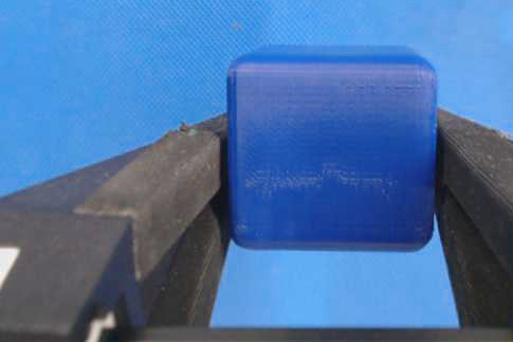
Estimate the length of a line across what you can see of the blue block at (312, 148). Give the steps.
Real size ≈ 4.0 cm
Endpoints: (228, 148), (435, 148)
Size in pixels = 435 − 228 = 207 px
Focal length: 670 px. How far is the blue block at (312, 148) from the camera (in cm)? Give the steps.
Depth = focal length × real size ÷ size in pixels = 670 × 4.0 ÷ 207 = 12.9 cm
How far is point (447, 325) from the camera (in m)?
0.242
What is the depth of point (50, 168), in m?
0.228
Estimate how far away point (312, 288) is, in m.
0.236
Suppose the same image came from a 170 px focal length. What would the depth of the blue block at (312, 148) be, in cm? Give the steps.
Depth = focal length × real size ÷ size in pixels = 170 × 4.0 ÷ 207 = 3.3 cm
